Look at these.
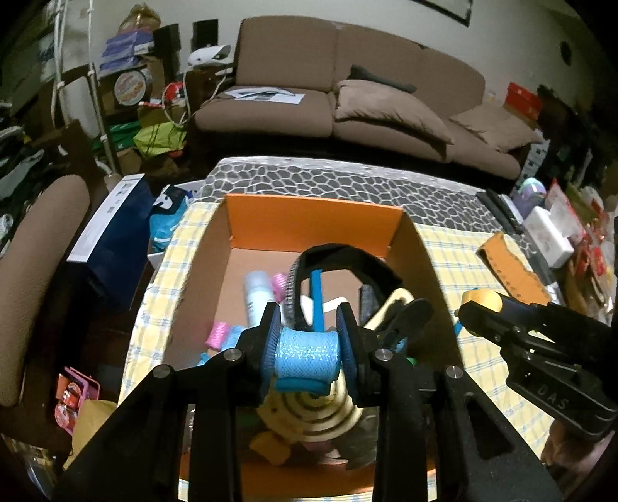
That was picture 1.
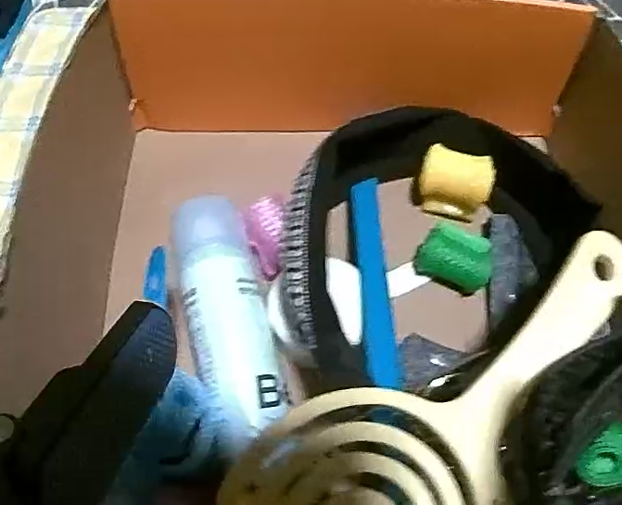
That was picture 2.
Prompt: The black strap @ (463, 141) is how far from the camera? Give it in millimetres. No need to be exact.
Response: 265 mm

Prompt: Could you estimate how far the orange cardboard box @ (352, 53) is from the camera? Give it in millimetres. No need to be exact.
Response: 254 mm

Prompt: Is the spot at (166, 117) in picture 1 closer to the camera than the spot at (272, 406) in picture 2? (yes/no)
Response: no

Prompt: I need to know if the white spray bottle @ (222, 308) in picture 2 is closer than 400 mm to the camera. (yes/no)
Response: yes

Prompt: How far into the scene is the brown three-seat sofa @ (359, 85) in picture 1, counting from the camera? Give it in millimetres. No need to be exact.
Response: 877 mm

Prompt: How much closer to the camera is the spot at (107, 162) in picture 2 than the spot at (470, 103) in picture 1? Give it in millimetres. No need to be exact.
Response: 935 mm

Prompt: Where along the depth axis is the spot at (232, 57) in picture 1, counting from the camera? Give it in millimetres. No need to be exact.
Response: 1121 mm

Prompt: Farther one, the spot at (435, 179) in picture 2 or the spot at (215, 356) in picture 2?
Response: the spot at (435, 179) in picture 2

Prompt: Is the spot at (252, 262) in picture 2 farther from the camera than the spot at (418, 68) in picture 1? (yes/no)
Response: no

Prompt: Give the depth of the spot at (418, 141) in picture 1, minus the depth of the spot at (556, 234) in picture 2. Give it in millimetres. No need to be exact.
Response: 643 mm

